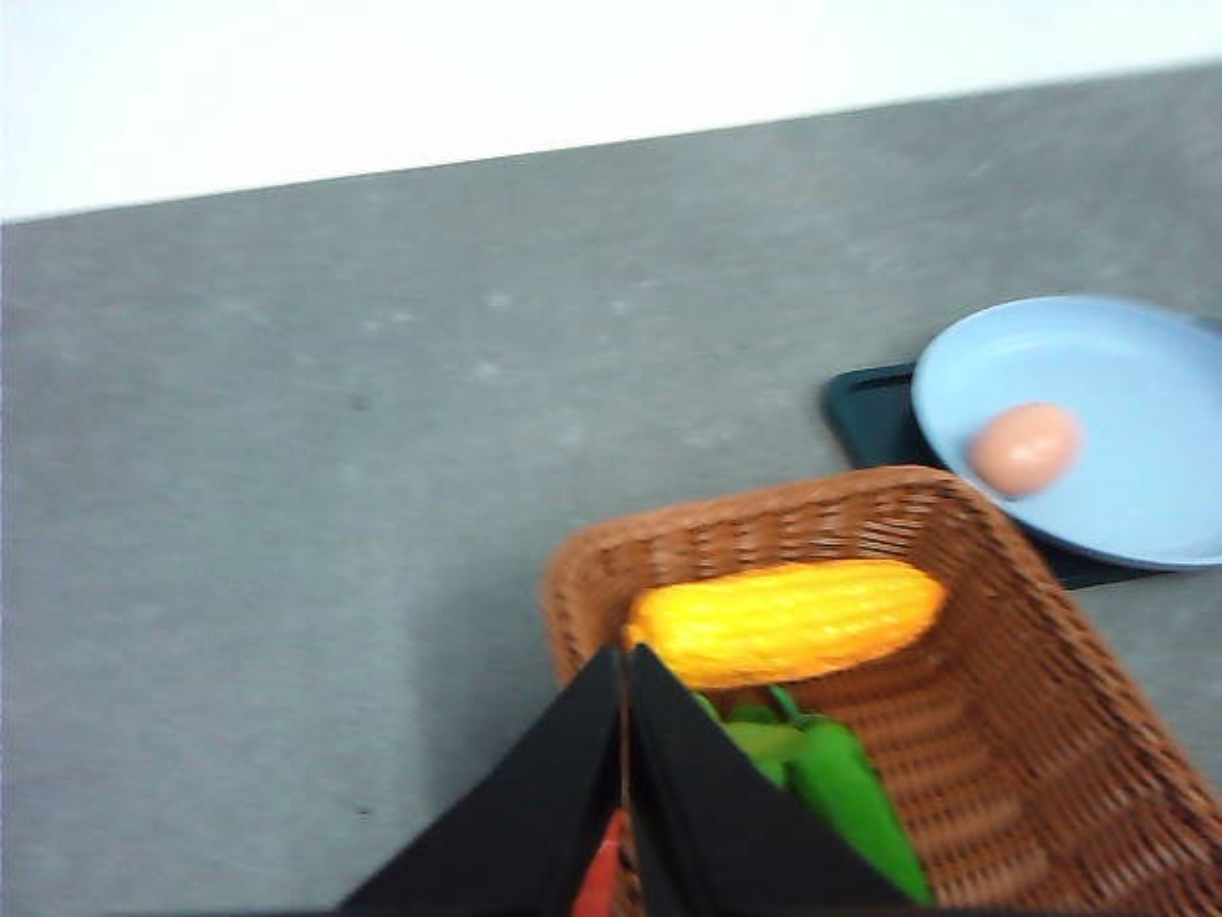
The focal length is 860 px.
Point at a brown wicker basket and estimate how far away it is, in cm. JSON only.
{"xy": [1041, 788], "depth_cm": 33.1}
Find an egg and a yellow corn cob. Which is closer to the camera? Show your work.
Egg: pixel (1028, 444), depth ~ 43.9 cm
Yellow corn cob: pixel (787, 621), depth ~ 34.2 cm
Comparison: 34.2 < 43.9
Answer: yellow corn cob
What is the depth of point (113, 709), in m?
0.379
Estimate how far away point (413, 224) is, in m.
0.666
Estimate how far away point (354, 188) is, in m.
0.707
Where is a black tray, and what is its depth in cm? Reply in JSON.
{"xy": [867, 402], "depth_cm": 51.5}
